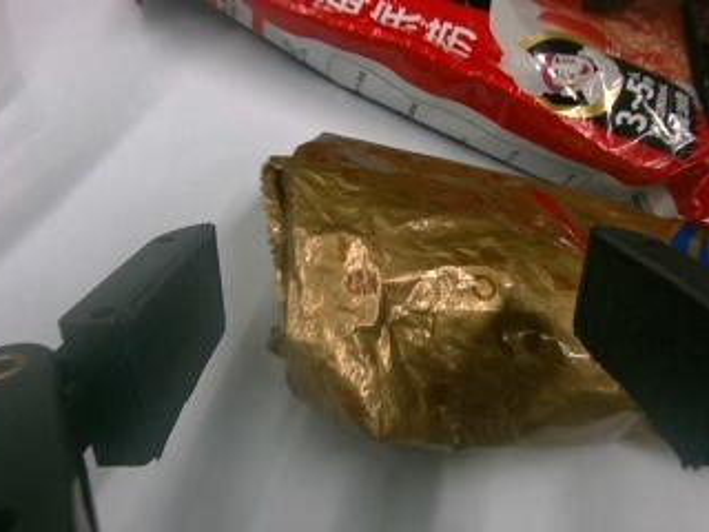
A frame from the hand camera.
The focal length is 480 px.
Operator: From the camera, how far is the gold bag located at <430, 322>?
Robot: Around 9.9 cm
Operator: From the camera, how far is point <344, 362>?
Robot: Around 9.4 cm
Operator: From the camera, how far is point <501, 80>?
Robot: Around 15.7 cm
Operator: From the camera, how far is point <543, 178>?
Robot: Around 17.4 cm
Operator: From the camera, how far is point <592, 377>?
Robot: Around 10.5 cm
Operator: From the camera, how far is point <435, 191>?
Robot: Around 12.0 cm
